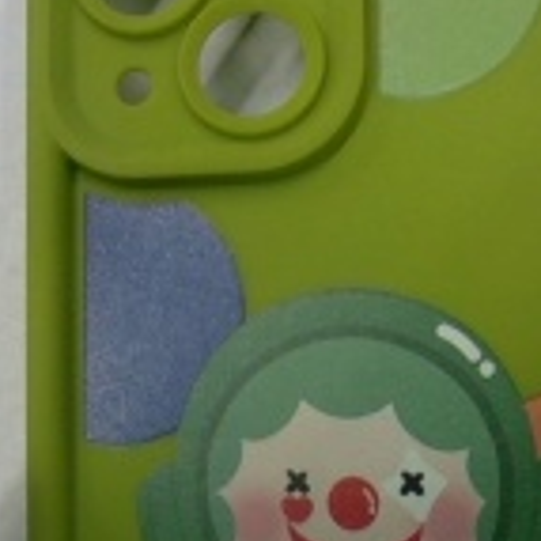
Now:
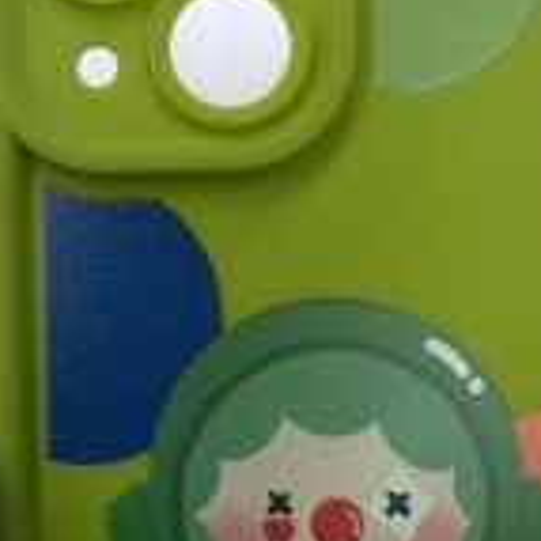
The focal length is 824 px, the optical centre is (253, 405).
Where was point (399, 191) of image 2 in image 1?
moved
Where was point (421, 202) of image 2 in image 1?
moved
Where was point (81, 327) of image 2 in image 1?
moved
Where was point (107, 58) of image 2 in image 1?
moved
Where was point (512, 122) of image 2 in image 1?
moved
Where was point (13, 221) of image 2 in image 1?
moved
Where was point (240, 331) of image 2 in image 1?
moved
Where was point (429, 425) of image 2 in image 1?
moved
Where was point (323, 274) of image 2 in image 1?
moved
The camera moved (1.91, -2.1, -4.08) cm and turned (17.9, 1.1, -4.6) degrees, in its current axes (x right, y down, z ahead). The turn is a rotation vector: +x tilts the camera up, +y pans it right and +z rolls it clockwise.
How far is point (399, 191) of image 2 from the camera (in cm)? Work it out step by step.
Match in image 1: it moved, so can't triangulate
Estimated depth ≈ 7.9 cm
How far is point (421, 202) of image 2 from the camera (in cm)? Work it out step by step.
Match in image 1: it moved, so can't triangulate
Estimated depth ≈ 7.9 cm
